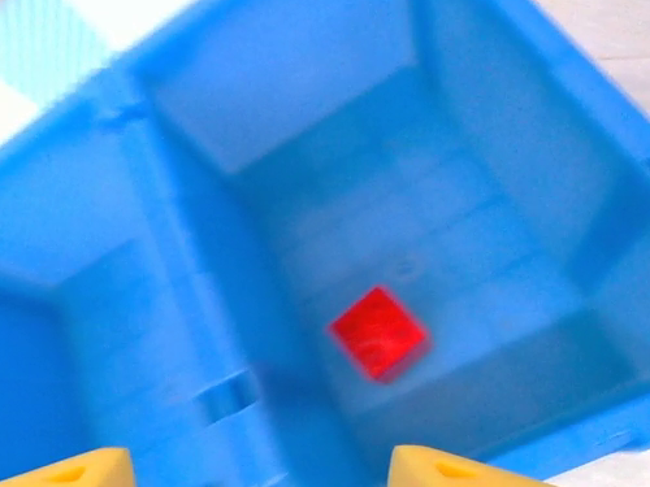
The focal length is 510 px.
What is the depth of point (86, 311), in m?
0.349
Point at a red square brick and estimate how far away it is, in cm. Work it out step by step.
Position in the image: (380, 334)
Edge pixels: (354, 305), (408, 365)
Size in the image = sqrt((408 - 354)^2 + (365 - 305)^2) = 81 px
True size: about 3.9 cm
Distance from the camera = focal length * true size / size in the image = 510 * 3.9 / 81 = 24.6 cm
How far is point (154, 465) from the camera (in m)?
0.299
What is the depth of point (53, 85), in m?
0.425
